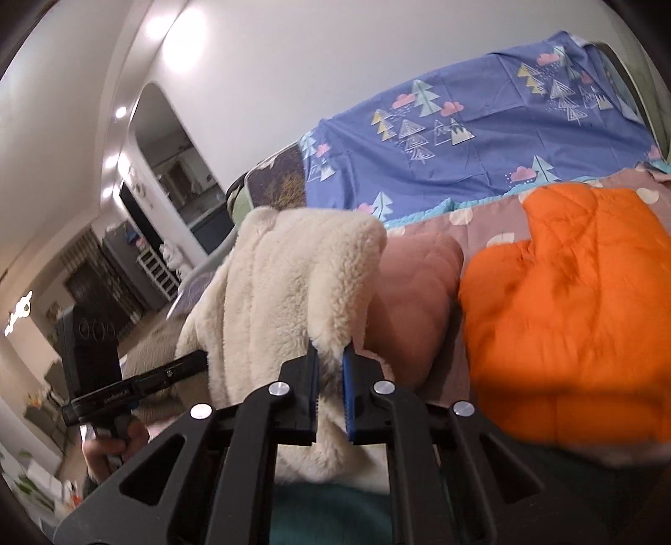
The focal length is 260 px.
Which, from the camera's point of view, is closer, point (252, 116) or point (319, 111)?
point (319, 111)

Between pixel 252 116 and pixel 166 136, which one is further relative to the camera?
pixel 166 136

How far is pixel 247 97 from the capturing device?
120.0 cm

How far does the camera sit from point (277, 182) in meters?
1.245

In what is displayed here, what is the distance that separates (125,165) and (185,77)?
2.042 meters

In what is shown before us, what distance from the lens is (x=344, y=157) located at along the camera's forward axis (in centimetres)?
98.4

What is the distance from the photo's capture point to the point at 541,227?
186 millimetres

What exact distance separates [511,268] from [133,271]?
475.5cm

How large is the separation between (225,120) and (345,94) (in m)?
0.886

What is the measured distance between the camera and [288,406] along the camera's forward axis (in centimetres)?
7.2

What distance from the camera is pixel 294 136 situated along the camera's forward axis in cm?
123.4

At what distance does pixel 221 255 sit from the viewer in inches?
57.52

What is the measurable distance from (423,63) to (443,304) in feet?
3.358

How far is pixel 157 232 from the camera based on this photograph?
2.994m

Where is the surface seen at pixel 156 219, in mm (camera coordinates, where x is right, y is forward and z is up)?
(-2378, 2802, 738)

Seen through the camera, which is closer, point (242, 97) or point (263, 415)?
point (263, 415)

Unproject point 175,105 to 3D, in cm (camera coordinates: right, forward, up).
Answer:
(-127.5, 144.7, 136.0)

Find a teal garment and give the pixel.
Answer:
[327,516]
